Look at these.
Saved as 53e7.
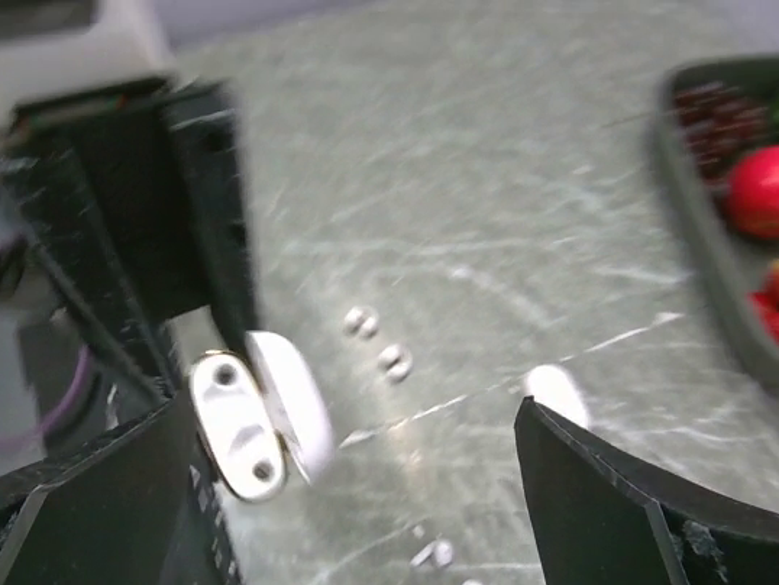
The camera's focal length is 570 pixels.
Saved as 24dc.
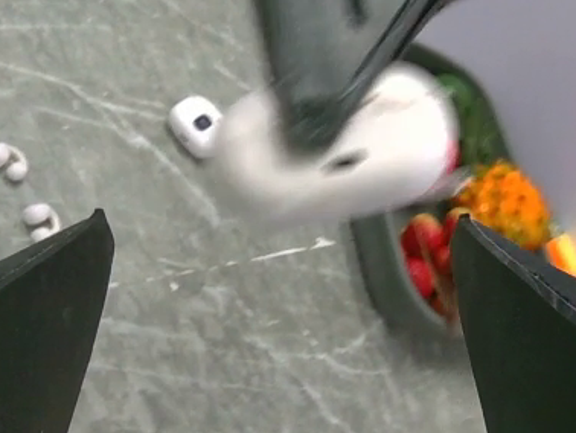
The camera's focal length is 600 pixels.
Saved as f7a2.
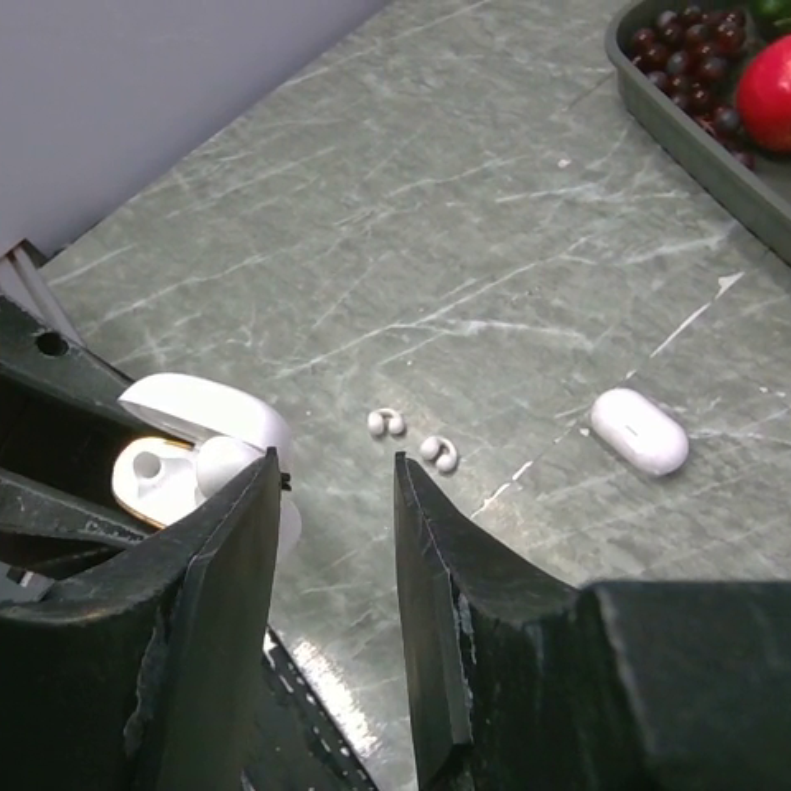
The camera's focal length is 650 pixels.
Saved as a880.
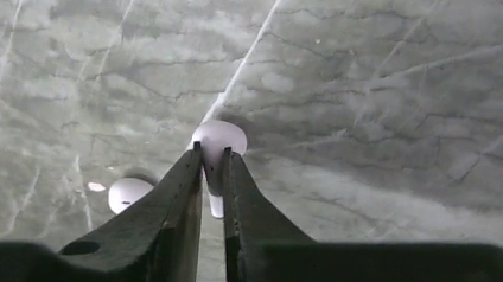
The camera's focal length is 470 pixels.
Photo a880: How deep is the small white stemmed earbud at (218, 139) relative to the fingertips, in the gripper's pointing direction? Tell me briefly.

Approx. 1.1 centimeters.

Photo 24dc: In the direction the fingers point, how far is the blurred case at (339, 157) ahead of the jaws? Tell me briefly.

Something like 2.0 centimeters.

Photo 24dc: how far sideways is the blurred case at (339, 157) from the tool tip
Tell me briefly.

1.6 centimeters right, approximately.

